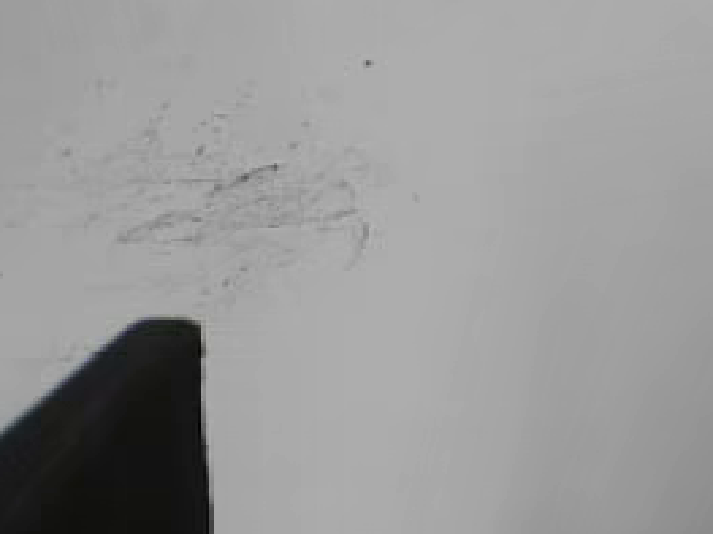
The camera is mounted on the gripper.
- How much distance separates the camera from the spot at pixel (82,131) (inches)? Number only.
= 16.8
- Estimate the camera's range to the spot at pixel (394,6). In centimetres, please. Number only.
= 43.7
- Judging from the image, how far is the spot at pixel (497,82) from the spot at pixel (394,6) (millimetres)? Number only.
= 48
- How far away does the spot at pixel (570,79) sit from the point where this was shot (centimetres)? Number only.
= 41.2
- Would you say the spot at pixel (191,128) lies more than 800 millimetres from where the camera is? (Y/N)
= N
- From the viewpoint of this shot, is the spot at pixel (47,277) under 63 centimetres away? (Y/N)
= Y
